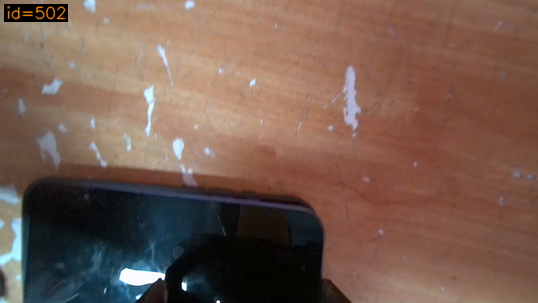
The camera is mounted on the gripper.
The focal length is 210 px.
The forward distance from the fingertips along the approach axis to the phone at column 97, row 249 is 1.6 centimeters.
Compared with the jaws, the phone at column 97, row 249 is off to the left.
